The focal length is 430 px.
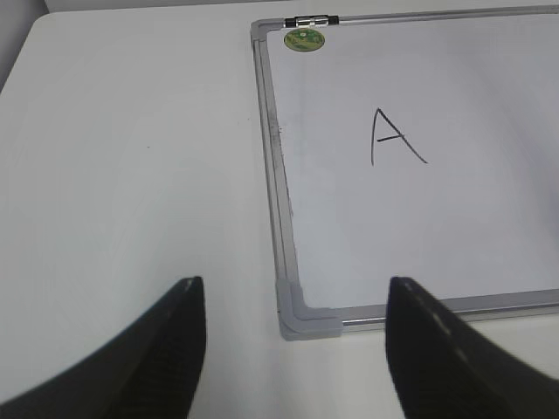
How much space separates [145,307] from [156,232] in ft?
0.24

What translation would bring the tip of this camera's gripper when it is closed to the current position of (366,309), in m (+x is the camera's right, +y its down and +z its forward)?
(0.067, 0.056, 0.226)

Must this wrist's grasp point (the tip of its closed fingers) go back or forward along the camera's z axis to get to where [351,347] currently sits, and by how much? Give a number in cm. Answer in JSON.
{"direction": "forward", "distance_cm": 21.8}

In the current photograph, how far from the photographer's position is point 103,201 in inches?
16.75

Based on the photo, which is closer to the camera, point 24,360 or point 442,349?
point 442,349

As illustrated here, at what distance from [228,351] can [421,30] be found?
494 mm

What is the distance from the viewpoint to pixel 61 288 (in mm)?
368

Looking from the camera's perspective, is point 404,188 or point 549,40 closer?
point 404,188

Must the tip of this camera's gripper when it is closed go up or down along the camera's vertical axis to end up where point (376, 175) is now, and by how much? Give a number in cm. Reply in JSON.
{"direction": "up", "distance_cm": 5.6}

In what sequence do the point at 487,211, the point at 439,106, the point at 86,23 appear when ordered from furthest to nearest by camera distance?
the point at 86,23 → the point at 439,106 → the point at 487,211

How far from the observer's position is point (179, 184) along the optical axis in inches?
17.26

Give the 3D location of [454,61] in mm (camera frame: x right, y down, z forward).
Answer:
(223, -171, 552)

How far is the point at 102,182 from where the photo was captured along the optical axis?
441 mm

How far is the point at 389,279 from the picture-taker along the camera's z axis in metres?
0.36

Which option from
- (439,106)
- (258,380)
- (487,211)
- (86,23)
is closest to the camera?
(258,380)

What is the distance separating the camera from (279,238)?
15.36 inches

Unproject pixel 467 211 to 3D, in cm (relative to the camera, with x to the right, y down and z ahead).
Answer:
(17.7, 1.5, 40.7)

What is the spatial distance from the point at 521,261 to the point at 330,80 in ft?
0.96

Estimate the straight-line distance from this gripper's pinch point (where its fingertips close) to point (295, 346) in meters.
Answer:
0.23

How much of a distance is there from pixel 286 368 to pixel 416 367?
25.2cm

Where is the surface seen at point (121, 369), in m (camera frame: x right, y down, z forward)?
(-0.027, 0.030, 0.075)

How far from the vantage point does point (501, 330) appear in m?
0.35

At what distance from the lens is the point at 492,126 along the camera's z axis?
0.48m

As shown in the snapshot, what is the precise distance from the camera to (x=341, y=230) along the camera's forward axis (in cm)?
39.5

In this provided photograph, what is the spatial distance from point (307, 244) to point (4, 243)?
0.906 ft

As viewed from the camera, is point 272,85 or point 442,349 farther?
point 272,85

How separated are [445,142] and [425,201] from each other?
87 mm
